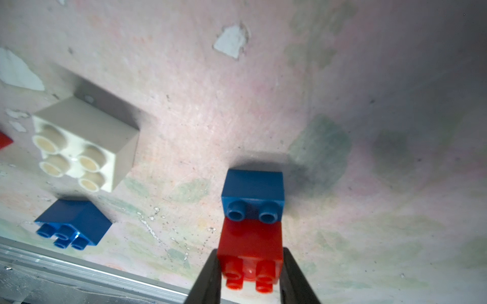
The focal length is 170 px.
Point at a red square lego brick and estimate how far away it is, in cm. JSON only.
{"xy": [249, 253], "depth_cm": 8.2}
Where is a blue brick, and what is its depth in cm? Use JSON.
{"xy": [252, 194], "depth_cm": 8.6}
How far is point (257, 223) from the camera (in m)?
0.093
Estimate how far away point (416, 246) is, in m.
0.130
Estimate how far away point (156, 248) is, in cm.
18.0
